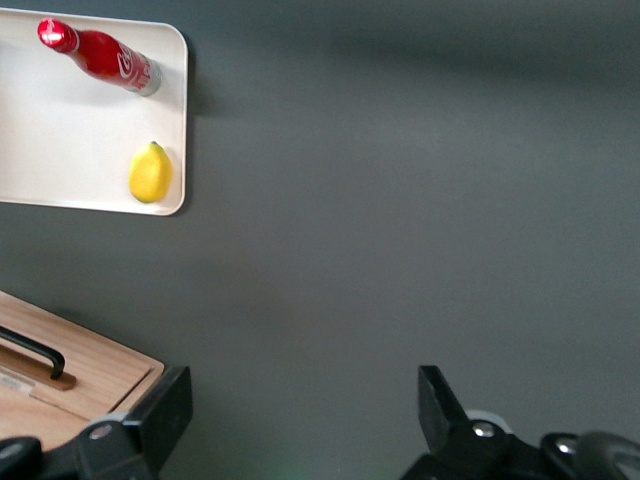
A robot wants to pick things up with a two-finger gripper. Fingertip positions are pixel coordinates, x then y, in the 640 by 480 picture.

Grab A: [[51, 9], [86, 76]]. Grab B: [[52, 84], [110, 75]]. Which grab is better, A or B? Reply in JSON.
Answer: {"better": "A", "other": "misses"}

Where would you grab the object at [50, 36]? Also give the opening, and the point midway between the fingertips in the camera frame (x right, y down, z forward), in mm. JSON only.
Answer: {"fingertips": [[72, 71], [91, 26]], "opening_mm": 50, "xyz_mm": [-255, -202, 401]}

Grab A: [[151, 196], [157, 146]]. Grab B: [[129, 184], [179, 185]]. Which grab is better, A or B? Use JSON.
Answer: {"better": "B", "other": "too_narrow"}

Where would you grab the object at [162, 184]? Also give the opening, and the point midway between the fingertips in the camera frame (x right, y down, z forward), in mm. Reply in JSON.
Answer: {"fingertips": [[125, 167], [183, 178]], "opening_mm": 85, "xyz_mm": [-250, -100, 565]}

